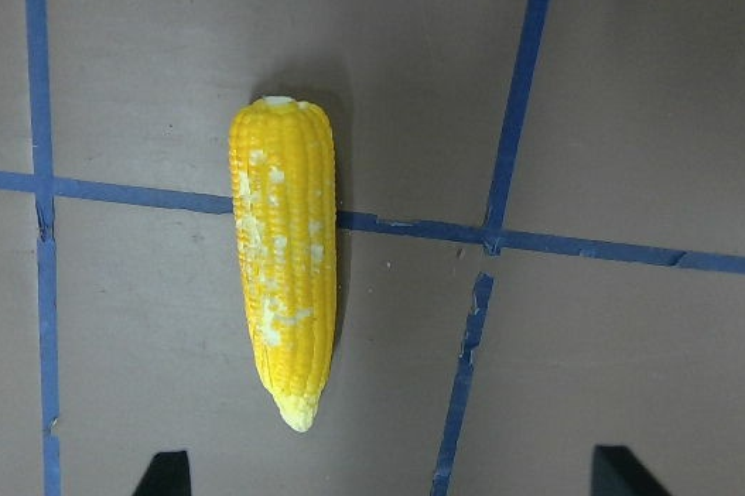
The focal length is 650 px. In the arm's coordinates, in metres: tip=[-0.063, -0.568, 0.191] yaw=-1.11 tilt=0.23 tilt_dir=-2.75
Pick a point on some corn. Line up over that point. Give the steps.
Corn: pixel (282, 147)
Where the gripper would land: (363, 213)
Error right in the image ~ -0.038 m
Error up in the image ~ 0.046 m
Image right, in the arm's axes = (cos(yaw), sin(yaw)) = (cos(-1.11), sin(-1.11)) = (0.445, -0.896)
Image up, in the arm's axes = (-sin(yaw), cos(yaw)) = (0.896, 0.445)
Move = error right * image right + error up * image up = -0.038 * (0.445, -0.896) + 0.046 * (0.896, 0.445) = (0.024, 0.055) m
Goal = tip + move = (-0.063, -0.568) + (0.024, 0.055) = (-0.039, -0.513) m
Length of the move = sqrt(0.024**2 + 0.055**2) = 0.060 m
Lined up before the move (within 0.02 m)? 0.060 >= 0.02, so no
